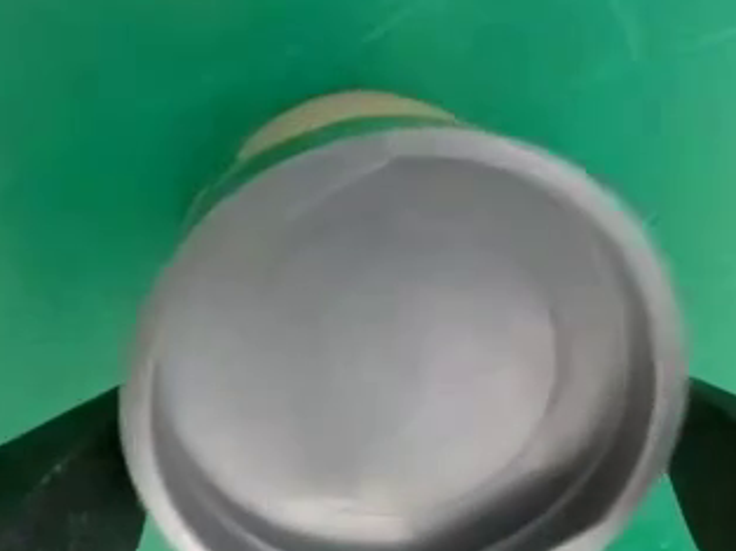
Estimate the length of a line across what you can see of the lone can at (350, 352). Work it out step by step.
Physical size ≈ 6.4 cm
Opposite edges: (172, 257), (637, 507)
Size in the image = √((637 - 172)² + (507 - 257)²) = 528 px
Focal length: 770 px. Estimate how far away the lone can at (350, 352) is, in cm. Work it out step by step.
Distance from the camera = focal length · physical size / size in the image = 770 · 6.4 / 528 = 9.3 cm
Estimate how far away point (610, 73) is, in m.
0.143
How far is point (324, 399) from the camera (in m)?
0.098
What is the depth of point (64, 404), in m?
0.153
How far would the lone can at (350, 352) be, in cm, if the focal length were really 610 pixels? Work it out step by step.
Distance from the camera = focal length · physical size / size in the image = 610 · 6.4 / 528 = 7.4 cm
